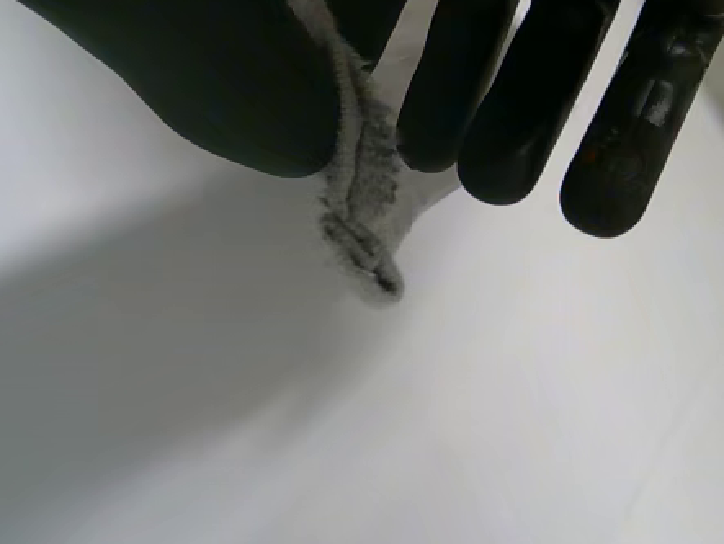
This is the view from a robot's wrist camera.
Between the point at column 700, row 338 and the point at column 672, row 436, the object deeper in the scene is the point at column 700, row 338.
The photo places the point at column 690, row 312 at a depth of 44 centimeters.
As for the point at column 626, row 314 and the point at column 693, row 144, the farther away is the point at column 693, row 144.
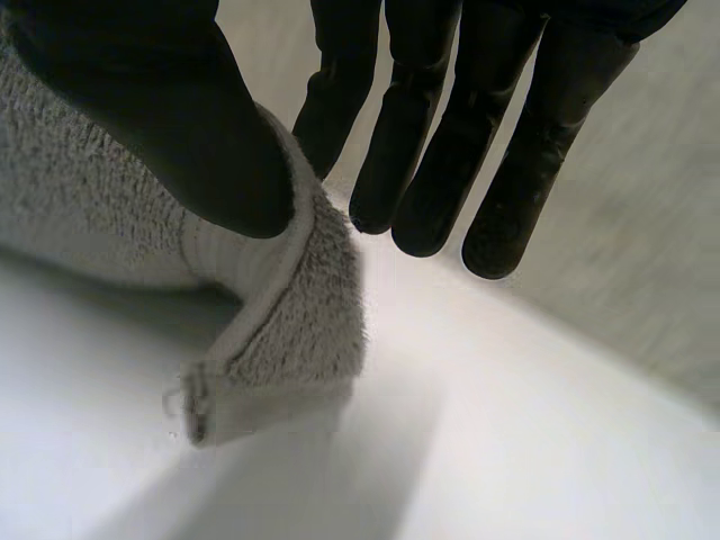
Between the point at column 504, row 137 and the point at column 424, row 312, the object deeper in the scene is the point at column 504, row 137.
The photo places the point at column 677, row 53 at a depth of 48 centimeters.
